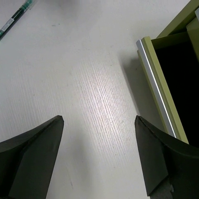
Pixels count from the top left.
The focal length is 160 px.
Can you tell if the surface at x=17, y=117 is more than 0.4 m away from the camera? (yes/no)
No
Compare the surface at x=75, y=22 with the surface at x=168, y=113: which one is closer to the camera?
surface at x=168, y=113
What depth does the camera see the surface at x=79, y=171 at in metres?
0.287
